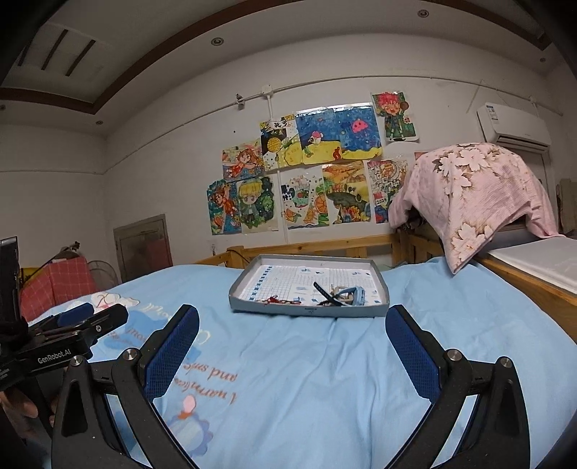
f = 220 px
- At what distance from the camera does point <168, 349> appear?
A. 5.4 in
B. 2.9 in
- B
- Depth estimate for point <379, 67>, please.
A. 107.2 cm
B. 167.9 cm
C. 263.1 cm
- A
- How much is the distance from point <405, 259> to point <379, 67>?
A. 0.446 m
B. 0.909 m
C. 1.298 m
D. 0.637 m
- C
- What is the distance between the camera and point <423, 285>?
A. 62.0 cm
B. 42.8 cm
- B
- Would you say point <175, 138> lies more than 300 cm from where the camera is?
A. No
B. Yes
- A
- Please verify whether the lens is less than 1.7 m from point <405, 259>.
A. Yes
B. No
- A
